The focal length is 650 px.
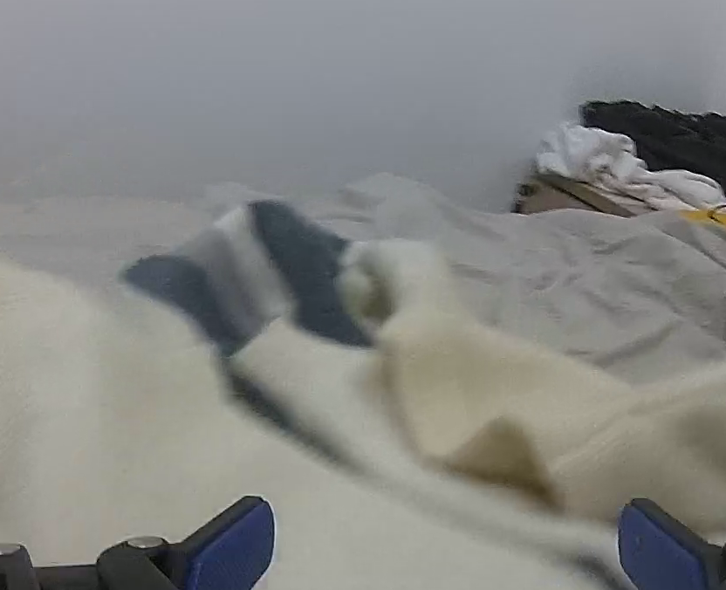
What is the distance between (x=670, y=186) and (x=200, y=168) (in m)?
0.878

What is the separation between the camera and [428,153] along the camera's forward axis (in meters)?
1.317

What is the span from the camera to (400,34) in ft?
3.958

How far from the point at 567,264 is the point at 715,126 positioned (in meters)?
0.894

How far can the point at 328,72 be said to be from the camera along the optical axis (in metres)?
1.198

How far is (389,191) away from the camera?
0.865 metres

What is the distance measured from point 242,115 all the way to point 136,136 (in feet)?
0.648

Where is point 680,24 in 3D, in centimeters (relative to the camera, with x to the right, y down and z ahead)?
(72.0, -66.3, 134.6)

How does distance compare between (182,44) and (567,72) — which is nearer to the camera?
(182,44)

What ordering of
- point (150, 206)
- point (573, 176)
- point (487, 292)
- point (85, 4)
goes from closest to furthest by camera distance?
point (487, 292) → point (150, 206) → point (85, 4) → point (573, 176)

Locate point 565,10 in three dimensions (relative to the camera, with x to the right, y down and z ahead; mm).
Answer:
(409, -618, 1273)

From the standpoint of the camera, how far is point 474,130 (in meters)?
1.328

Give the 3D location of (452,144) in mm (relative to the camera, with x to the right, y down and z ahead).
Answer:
(176, -310, 1324)

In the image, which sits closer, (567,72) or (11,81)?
(11,81)

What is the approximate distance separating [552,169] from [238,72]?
2.150 feet

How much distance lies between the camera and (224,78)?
1147mm

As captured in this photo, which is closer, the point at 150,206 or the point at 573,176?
the point at 150,206

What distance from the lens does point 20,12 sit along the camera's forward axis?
0.985 meters

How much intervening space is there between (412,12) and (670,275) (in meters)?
0.756

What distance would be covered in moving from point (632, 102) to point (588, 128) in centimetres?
17.2

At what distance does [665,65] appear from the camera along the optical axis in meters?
1.381

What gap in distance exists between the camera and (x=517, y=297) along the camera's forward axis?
0.619 m

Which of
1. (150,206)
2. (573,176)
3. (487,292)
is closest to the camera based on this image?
(487,292)
